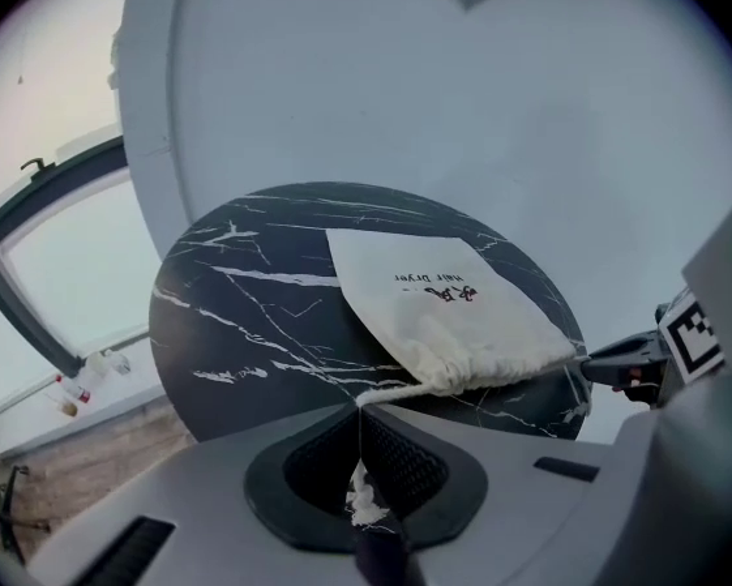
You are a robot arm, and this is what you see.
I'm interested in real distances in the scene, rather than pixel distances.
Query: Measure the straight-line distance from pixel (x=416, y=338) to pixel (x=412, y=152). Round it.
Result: 80 cm
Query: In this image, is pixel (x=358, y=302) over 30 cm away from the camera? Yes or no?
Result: No
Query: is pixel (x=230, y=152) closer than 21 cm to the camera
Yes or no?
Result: No
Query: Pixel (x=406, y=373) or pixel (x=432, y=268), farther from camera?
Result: Pixel (x=432, y=268)
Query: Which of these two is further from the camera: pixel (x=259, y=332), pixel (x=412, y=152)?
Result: Pixel (x=412, y=152)
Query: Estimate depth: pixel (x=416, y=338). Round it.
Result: 17 cm
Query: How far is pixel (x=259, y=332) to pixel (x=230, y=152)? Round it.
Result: 51 cm
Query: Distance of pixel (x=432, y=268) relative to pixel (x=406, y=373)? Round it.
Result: 16 cm
